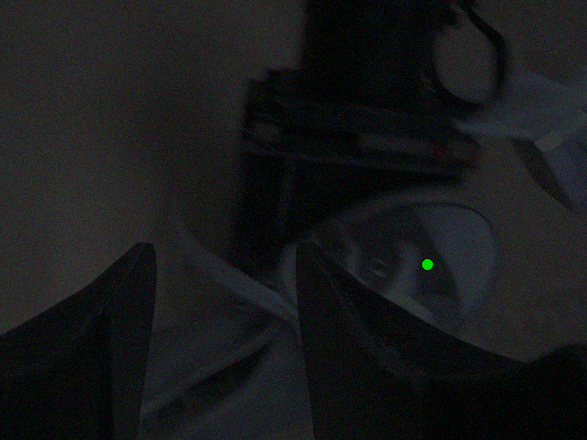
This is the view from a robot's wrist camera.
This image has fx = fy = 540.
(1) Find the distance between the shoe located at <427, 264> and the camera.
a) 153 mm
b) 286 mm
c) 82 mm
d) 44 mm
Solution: b) 286 mm
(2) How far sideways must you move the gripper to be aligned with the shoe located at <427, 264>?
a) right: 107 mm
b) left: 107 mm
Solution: a) right: 107 mm
